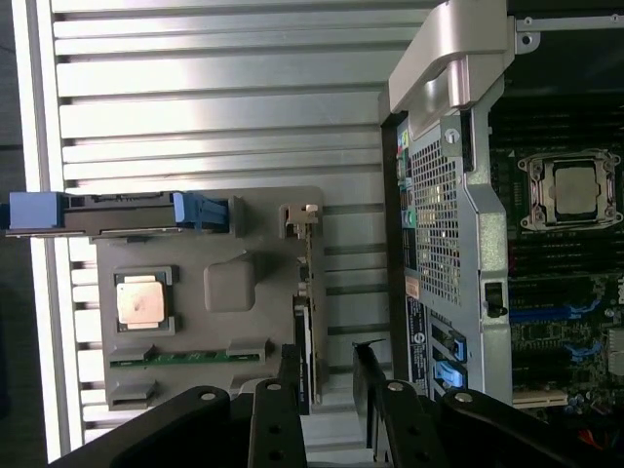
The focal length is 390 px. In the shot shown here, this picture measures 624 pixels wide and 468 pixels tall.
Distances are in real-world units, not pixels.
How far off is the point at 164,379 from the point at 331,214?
0.228m

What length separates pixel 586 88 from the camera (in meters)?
0.352

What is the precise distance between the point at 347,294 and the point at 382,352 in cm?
6.8

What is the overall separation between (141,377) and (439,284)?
0.951 feet

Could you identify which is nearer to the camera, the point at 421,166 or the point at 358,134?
the point at 421,166

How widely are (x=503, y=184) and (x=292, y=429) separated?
34.9 centimetres

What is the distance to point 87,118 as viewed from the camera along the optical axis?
372 mm

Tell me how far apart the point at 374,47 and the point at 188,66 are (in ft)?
0.602

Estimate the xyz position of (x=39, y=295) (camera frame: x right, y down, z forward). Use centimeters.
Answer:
(-26.9, 5.7, 37.6)

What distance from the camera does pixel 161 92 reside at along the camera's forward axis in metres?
0.373

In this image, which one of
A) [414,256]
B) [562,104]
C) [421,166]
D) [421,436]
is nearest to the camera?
[421,436]

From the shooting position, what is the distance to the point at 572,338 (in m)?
0.370

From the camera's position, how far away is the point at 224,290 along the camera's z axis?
0.762 feet

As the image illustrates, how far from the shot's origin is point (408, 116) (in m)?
0.324

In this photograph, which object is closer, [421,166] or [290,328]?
[421,166]

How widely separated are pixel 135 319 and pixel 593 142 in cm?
46.3

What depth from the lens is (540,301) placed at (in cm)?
36.7

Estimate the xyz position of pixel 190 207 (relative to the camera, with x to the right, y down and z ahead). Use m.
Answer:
(-0.069, -0.018, 0.219)

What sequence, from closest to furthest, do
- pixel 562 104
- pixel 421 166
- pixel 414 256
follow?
pixel 421 166 < pixel 414 256 < pixel 562 104

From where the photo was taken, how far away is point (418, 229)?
0.317 metres

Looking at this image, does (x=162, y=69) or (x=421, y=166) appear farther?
(x=162, y=69)

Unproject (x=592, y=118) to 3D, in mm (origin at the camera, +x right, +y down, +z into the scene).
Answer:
(268, -115, 362)

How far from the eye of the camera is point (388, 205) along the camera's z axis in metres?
0.363
